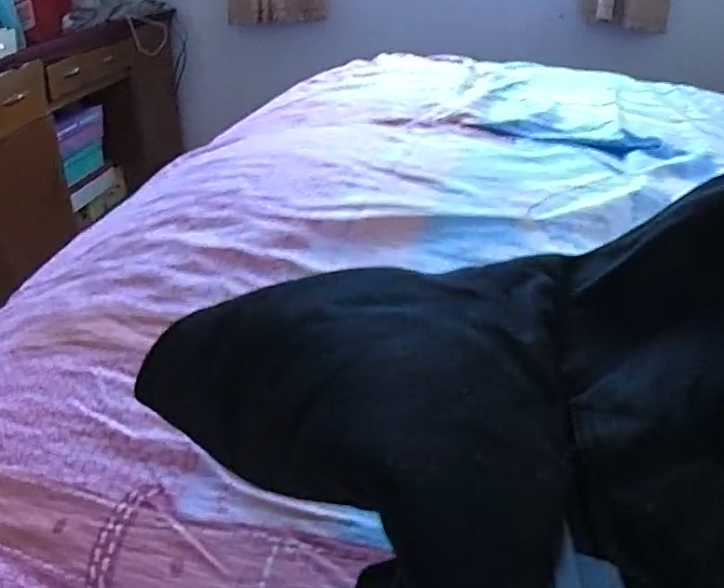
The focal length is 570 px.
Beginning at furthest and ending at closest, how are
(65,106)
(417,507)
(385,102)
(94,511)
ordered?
1. (65,106)
2. (385,102)
3. (94,511)
4. (417,507)

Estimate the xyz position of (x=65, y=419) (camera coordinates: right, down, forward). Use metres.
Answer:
(-0.142, 0.052, 0.240)

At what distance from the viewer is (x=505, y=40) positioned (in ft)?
6.359

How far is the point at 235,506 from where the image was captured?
0.208 m

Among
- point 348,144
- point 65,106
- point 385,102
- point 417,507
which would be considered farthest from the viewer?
point 65,106

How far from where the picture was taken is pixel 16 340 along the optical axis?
0.298m

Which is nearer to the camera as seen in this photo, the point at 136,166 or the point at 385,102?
the point at 385,102

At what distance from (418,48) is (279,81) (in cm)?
55.5

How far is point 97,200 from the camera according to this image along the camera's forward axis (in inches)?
71.26

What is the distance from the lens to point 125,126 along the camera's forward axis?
1950 millimetres

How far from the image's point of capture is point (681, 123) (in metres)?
0.756

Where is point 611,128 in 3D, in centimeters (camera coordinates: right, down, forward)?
(31.5, -22.8, 68.3)

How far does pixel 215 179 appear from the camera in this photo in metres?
0.462

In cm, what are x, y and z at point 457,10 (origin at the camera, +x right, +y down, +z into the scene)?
(29.6, -105.9, 192.7)

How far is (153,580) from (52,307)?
206 mm

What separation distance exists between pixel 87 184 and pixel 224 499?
5.989 ft

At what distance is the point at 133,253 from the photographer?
360mm

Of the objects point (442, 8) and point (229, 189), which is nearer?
point (229, 189)

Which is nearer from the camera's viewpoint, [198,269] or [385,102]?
[198,269]

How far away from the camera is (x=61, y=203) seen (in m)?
1.614

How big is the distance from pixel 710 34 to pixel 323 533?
2207 mm

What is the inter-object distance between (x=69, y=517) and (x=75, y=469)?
0.082 feet

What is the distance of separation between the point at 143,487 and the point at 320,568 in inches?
3.19
